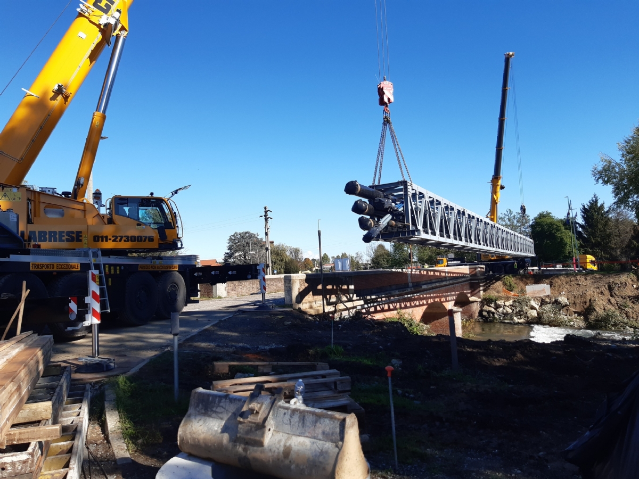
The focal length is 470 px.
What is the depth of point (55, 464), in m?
4.082
